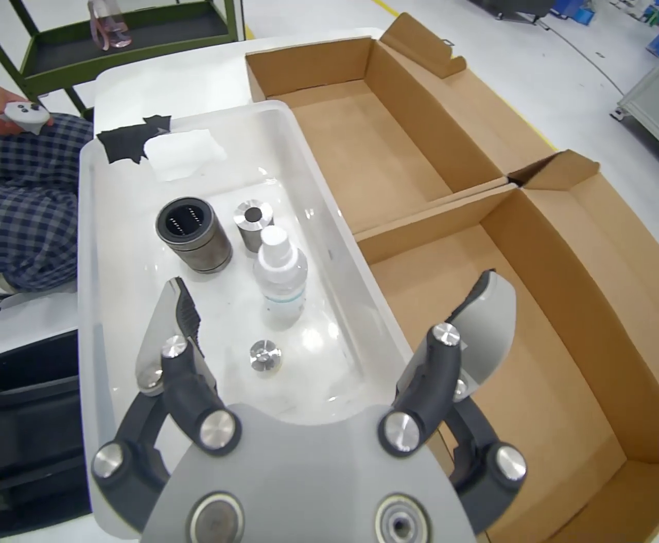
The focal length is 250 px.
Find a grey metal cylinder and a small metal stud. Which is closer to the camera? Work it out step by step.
Grey metal cylinder: pixel (253, 224), depth ~ 24.0 cm
Small metal stud: pixel (264, 357), depth ~ 19.6 cm
Depths: 19.6 < 24.0
Answer: small metal stud
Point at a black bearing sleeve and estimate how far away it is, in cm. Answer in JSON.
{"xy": [193, 234], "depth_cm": 21.4}
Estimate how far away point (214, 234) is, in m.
0.227
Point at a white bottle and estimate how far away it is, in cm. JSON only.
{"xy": [280, 274], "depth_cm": 17.3}
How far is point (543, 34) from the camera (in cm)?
242.1
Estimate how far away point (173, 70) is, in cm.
41.9
